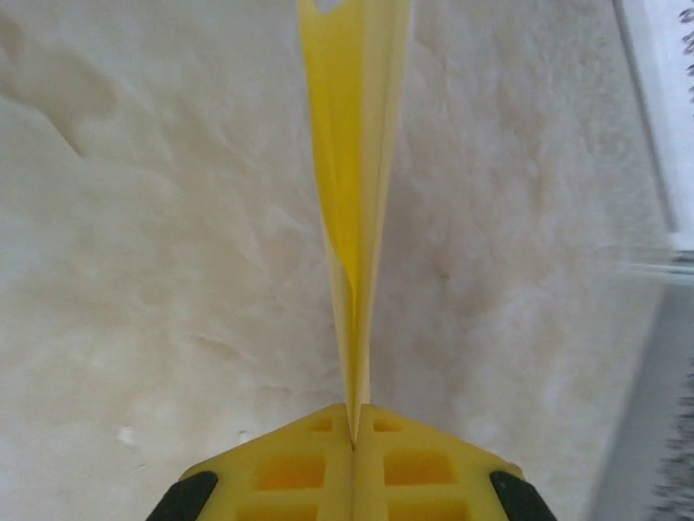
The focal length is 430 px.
Would you say the point at [252, 481] or the point at [166, 27] is farther from the camera? Answer: Of the point at [252, 481] and the point at [166, 27], the one farther from the camera is the point at [166, 27].
what depth is the point at [434, 62] at
[centimeters] Round it. Answer: The z-distance from the camera to the point at [434, 62] is 25 centimetres.
Figure out whether the point at [459, 113] or the point at [499, 484] is nearer the camera. Answer: Of the point at [499, 484] and the point at [459, 113], nearest the camera position is the point at [499, 484].
What's the camera's distance to the point at [515, 224] (centimeters)? Round it. Answer: The point at [515, 224] has a depth from the camera of 32 centimetres.
What's the distance from my viewpoint to the point at [609, 127] (centimeters)? Round it. Answer: Measured from the camera, the point at [609, 127] is 42 centimetres away.
